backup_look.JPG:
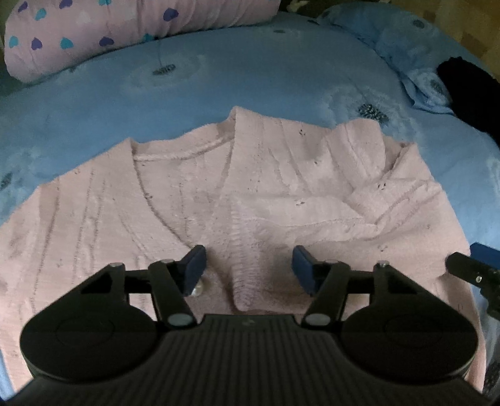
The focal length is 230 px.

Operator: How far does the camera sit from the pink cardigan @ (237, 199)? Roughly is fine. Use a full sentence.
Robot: The z-distance from the camera to the pink cardigan @ (237, 199) is 18cm.
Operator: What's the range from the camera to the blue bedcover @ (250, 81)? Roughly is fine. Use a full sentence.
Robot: The blue bedcover @ (250, 81) has a depth from the camera of 34cm.
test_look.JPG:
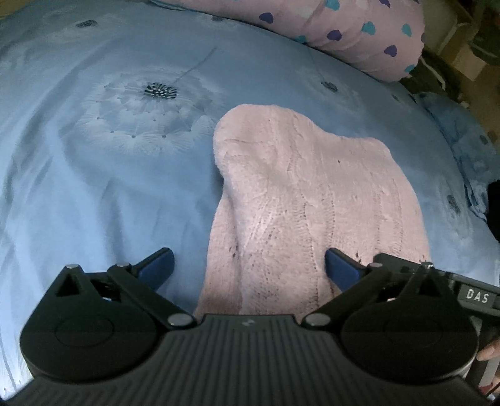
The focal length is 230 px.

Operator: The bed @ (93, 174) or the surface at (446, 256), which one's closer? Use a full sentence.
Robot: For the surface at (446, 256) versus the bed @ (93, 174), closer to the camera is the bed @ (93, 174).
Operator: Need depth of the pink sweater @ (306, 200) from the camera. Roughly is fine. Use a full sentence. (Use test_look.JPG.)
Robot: As far as I can tell, the pink sweater @ (306, 200) is 15cm from the camera.
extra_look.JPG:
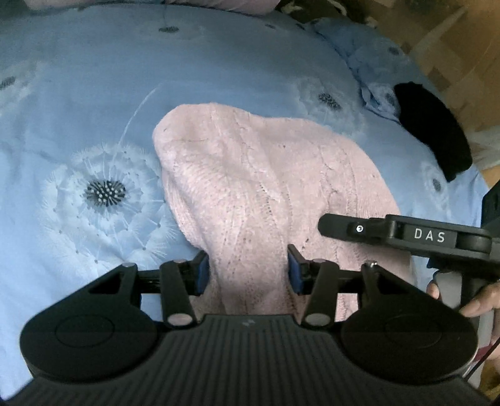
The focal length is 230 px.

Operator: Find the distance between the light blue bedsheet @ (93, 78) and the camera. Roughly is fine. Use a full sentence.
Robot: The distance between the camera and the light blue bedsheet @ (93, 78) comes out to 25cm.
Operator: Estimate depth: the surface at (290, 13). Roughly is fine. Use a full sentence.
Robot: Measured from the camera, the surface at (290, 13) is 78cm away.
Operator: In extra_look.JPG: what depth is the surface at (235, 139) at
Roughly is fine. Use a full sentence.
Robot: The distance from the camera to the surface at (235, 139) is 18cm.
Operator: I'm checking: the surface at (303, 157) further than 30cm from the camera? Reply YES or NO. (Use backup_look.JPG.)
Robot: NO
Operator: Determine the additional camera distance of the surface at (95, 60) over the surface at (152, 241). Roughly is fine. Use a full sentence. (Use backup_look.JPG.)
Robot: Relative to the camera, the surface at (95, 60) is deeper than the surface at (152, 241) by 29cm.
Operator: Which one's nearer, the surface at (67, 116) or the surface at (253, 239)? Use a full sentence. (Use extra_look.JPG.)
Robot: Looking at the surface at (67, 116) and the surface at (253, 239), the camera sits closer to the surface at (253, 239).
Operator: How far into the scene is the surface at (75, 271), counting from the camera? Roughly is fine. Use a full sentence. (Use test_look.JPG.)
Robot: The surface at (75, 271) is at a depth of 8cm.
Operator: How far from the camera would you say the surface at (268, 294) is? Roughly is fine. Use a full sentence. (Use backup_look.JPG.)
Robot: The camera is separated from the surface at (268, 294) by 15cm.
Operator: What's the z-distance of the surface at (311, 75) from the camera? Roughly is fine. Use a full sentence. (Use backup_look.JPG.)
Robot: The image puts the surface at (311, 75) at a depth of 36cm.
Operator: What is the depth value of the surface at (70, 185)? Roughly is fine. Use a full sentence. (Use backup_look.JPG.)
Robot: The camera is separated from the surface at (70, 185) by 20cm.
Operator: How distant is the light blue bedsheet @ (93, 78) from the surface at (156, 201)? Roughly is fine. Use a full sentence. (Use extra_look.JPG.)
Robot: The actual distance between the surface at (156, 201) and the light blue bedsheet @ (93, 78) is close to 23cm.
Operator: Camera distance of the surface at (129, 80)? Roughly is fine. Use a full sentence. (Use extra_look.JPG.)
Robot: The distance between the lens and the surface at (129, 80) is 27cm.
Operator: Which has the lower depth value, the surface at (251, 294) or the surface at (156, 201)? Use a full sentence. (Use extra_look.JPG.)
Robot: From the camera's viewpoint, the closer of the surface at (251, 294) and the surface at (156, 201) is the surface at (251, 294).
